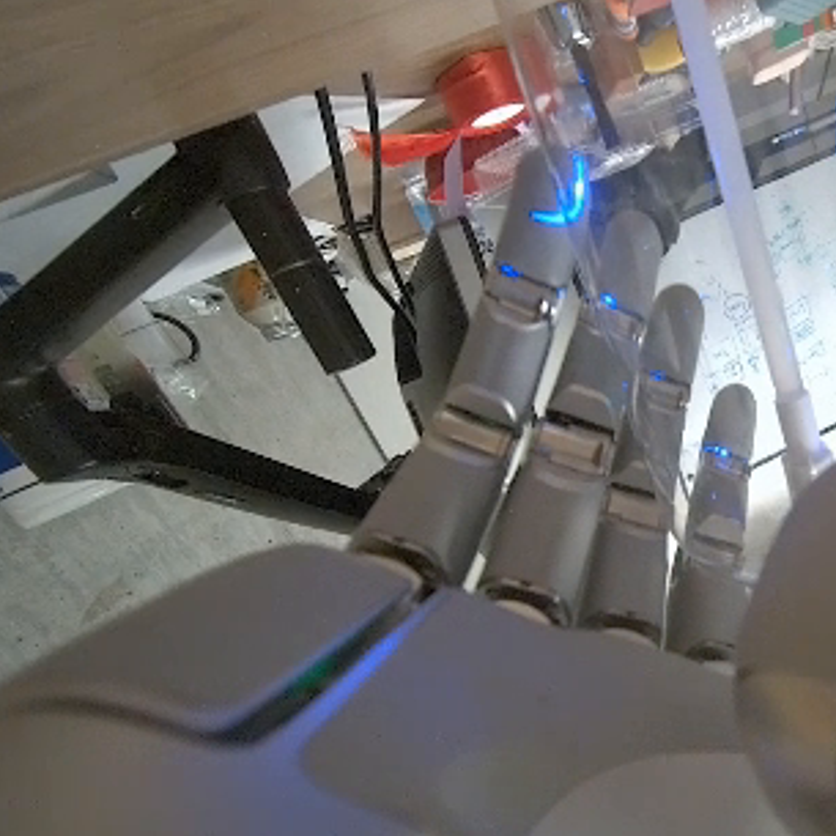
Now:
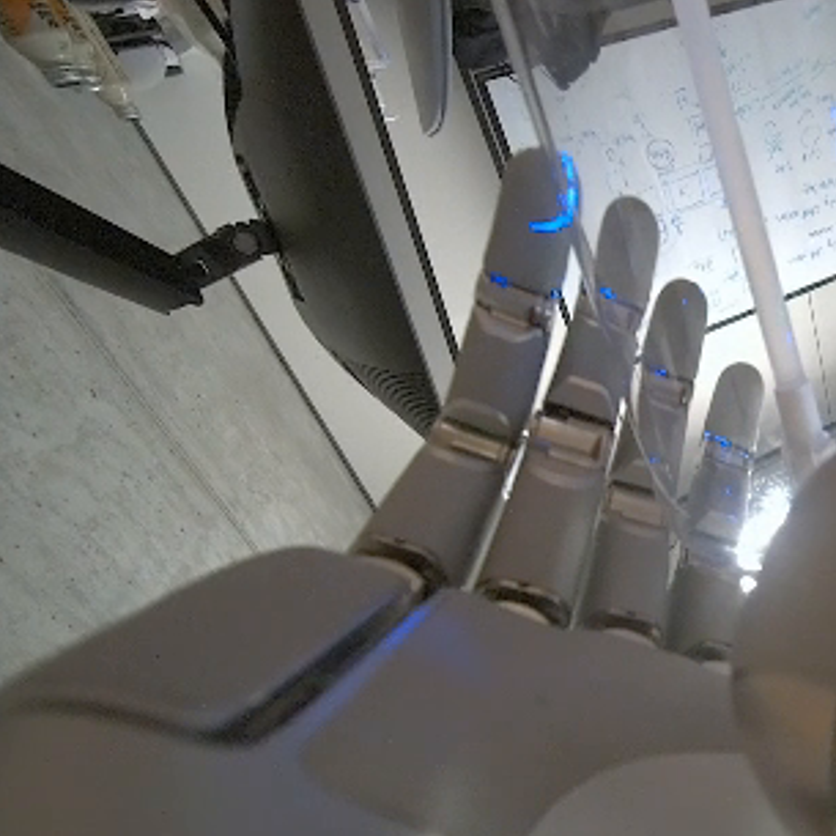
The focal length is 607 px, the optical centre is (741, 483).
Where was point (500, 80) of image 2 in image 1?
hidden
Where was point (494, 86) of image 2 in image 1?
hidden
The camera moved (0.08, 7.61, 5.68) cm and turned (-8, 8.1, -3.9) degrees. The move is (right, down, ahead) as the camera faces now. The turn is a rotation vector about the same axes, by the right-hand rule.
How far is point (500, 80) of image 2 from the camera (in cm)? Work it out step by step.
Match in image 1: hidden, so can't triangulate
Estimated depth ≈ 153.9 cm
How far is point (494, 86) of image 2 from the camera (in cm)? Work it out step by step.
Match in image 1: hidden, so can't triangulate
Estimated depth ≈ 153.8 cm
